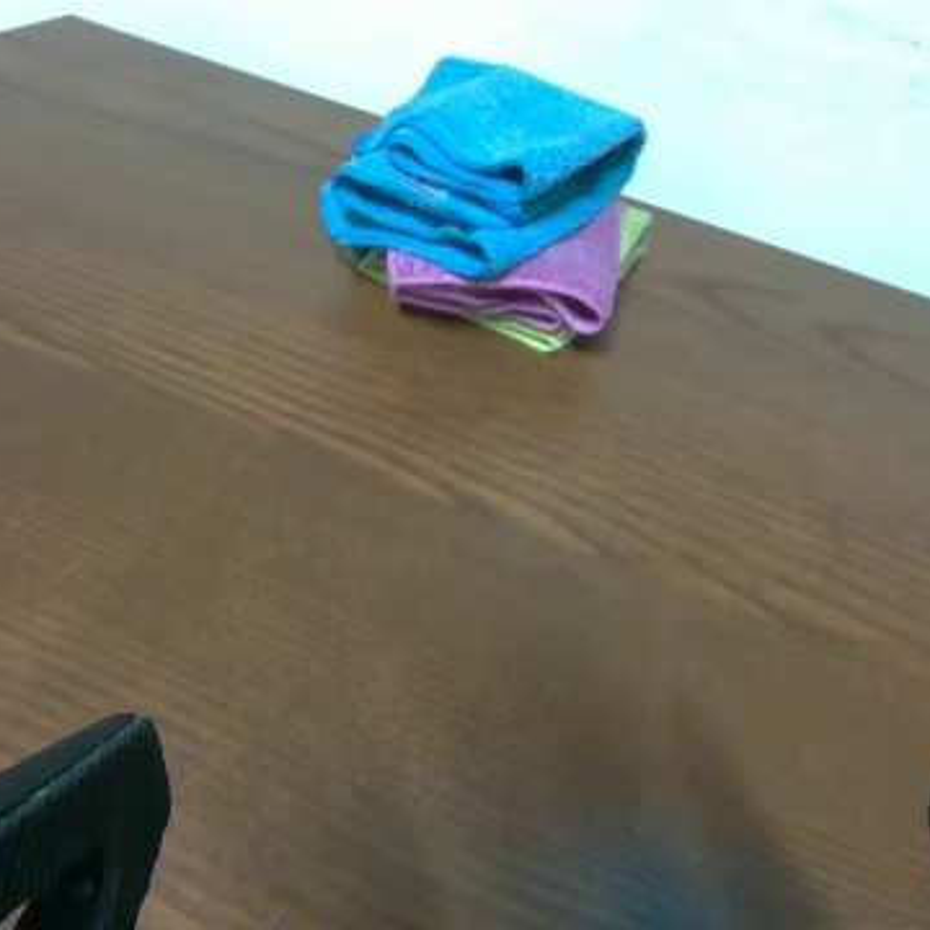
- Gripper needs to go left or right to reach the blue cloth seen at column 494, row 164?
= left
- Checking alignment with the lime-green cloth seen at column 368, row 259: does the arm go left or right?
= left
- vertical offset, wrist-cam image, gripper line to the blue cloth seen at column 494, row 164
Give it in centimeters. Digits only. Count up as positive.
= +2.8
